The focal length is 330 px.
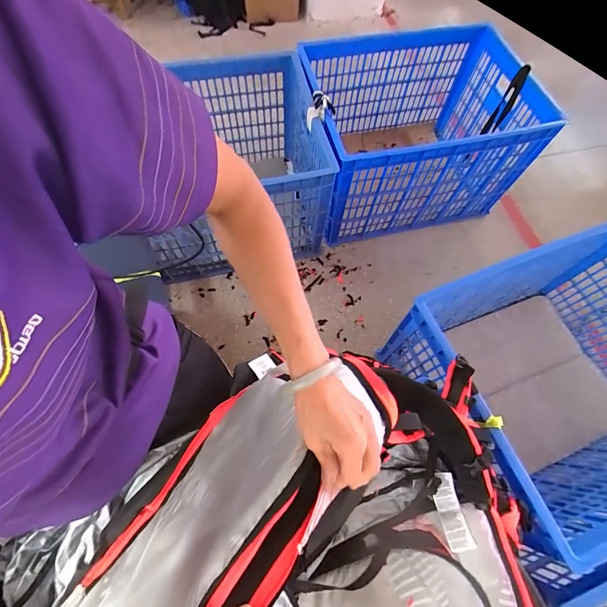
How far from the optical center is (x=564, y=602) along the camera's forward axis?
24.68 inches

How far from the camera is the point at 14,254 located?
0.139m

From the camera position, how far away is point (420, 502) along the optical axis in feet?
2.097

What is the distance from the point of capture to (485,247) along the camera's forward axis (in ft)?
4.285

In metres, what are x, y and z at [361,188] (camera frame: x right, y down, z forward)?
(0.206, -0.407, 1.177)

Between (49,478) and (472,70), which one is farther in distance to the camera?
(472,70)

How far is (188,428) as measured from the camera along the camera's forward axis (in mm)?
581

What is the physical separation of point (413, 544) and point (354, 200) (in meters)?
1.030

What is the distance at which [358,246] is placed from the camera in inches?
56.63

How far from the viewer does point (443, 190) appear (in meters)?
1.259

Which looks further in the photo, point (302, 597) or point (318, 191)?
point (318, 191)

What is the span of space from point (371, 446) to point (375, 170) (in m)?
0.989

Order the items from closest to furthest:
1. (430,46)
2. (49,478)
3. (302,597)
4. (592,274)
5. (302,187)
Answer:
(49,478) < (302,597) < (302,187) < (592,274) < (430,46)

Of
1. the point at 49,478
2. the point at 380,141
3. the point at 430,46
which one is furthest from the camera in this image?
the point at 380,141

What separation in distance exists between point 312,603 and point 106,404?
56.3 cm

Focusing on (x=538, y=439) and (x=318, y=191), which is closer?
(x=318, y=191)

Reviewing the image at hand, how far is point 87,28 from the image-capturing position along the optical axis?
14.3cm

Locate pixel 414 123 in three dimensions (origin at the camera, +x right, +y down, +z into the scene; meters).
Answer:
(0.541, -0.875, 1.616)

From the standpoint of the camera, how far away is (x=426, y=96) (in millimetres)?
1534

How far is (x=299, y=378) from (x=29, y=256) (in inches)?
8.72

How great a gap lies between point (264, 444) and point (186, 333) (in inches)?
7.98

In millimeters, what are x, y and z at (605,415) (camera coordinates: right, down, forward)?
(994, 370, 1093)

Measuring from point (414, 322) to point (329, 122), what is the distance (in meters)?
0.646
